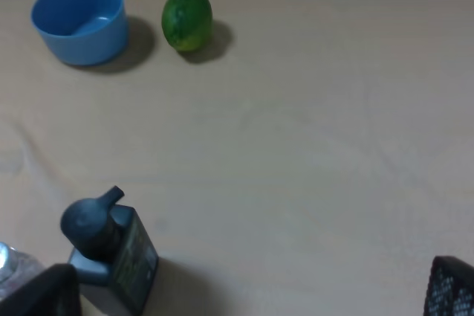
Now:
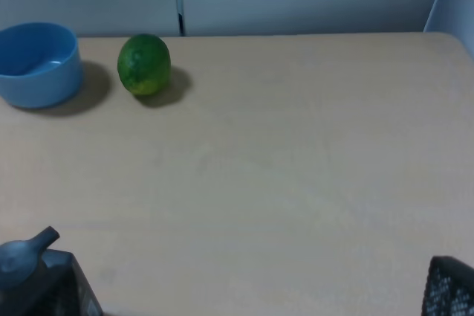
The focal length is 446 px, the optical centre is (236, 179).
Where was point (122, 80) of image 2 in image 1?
[166, 37]
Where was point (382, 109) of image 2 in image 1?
[426, 62]
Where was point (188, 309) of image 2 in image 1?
[233, 256]
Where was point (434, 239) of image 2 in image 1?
[469, 195]
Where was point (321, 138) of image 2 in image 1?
[361, 93]
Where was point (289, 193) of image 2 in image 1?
[328, 149]
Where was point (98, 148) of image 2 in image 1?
[146, 105]
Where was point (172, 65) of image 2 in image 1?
[214, 18]
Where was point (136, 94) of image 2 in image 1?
[180, 51]
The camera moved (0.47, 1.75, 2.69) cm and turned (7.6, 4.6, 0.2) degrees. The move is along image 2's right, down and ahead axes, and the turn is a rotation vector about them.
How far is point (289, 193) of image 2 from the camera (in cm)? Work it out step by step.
Same point in image 1: (328, 149)
Lens distortion: small
Without the rotation = (328, 149) rotated by (-7.6, -4.6, -0.2) degrees = (291, 208)
Disparity in y = 208 − 193 = 15 px
Pixels from centre = 208 − 179 = 29 px
Depth = (focal length × move down − pixels from centre × move ahead) ÷ disparity = (446 × 1.75 − 29 × 2.69) ÷ 15 = (780.5 − 78.01) ÷ 15 = 702.49 ÷ 15 = 46.8 cm
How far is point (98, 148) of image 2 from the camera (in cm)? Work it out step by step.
Same point in image 1: (146, 105)
Lens distortion: small
Without the rotation = (146, 105) rotated by (-7.6, -4.6, -0.2) degrees = (109, 164)
Disparity in y = 164 − 148 = 16 px
Pixels from centre = 164 − 179 = -15 px
Depth = (focal length × move down − pixels from centre × move ahead) ÷ disparity = (446 × 1.75 − (-15) × 2.69) ÷ 16 = (780.5 − (-40.35)) ÷ 16 = 820.85 ÷ 16 = 51.3 cm
